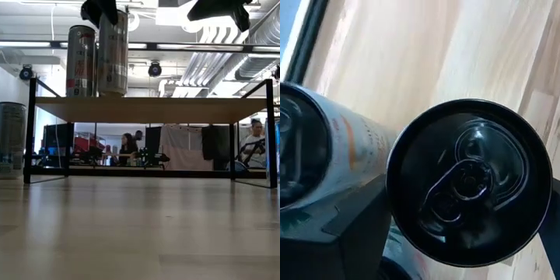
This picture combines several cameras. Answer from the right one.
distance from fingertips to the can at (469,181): 0.6 in
